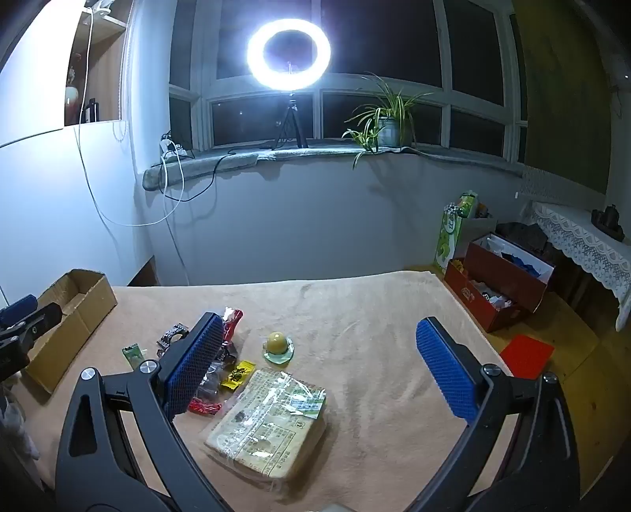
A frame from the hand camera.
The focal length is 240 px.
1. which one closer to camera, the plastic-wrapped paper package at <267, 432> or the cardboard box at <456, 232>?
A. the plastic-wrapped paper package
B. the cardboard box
A
